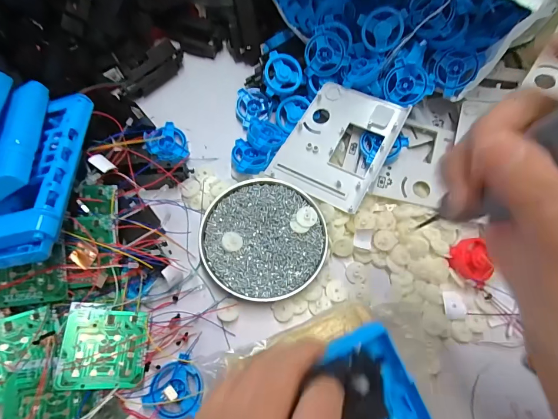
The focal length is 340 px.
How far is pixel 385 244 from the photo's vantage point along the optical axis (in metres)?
0.375

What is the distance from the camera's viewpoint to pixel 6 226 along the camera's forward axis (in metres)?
0.273

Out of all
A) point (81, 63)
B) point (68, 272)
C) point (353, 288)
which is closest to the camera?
point (68, 272)

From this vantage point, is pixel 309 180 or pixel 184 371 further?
pixel 309 180

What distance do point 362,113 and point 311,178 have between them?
101 millimetres

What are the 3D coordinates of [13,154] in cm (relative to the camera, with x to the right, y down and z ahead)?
(-21.7, -4.5, 27.6)

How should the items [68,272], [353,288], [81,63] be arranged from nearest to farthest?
[68,272]
[353,288]
[81,63]

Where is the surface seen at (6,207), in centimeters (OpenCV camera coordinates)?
(-25.1, -0.2, 31.1)

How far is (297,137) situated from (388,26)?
16.9cm

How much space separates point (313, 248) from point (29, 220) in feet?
0.849

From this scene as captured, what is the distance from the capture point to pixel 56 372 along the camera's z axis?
0.298 m

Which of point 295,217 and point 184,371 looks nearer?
point 184,371

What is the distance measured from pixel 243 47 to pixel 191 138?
6.17 inches

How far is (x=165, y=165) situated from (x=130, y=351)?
0.205 metres

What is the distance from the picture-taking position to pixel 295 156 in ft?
1.354

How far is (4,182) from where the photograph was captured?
0.258m

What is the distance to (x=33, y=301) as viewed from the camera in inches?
12.30

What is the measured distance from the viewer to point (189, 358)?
329mm

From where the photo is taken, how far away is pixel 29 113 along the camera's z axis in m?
0.320

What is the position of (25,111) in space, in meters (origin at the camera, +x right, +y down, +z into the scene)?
(-0.239, -0.092, 0.318)

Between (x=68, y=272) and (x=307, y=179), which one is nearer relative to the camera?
(x=68, y=272)

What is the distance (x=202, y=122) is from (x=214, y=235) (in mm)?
169

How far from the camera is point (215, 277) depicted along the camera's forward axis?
13.89 inches
